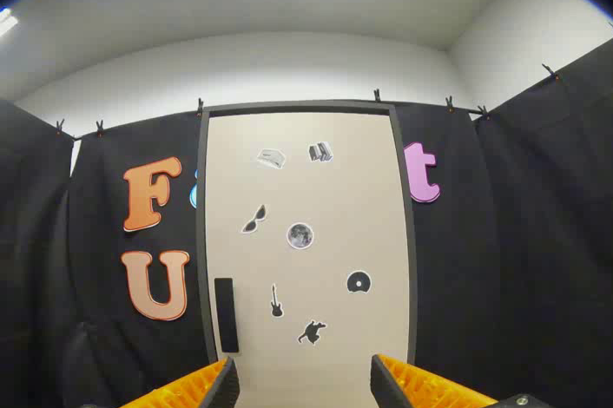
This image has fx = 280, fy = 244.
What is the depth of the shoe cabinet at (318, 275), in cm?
46.0
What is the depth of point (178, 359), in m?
0.927
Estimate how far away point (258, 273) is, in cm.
44.3
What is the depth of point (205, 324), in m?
0.437
